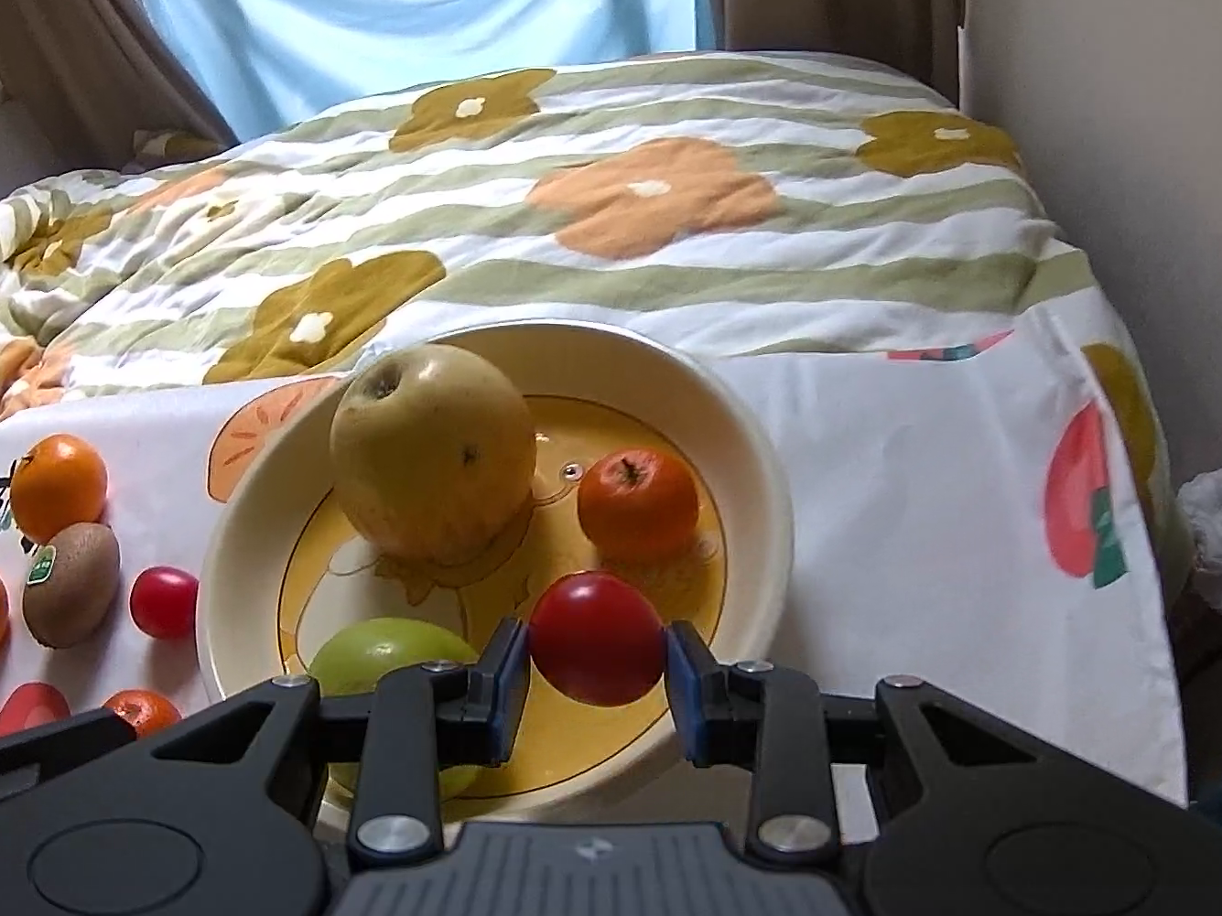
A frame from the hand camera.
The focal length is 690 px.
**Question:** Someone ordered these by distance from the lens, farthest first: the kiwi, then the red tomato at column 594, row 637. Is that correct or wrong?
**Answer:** correct

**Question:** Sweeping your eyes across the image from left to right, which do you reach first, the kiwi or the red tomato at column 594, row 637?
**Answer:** the kiwi

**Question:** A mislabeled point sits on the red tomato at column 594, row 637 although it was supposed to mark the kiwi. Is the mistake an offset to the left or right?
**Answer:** right

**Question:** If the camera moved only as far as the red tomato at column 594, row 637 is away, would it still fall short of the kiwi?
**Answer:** yes

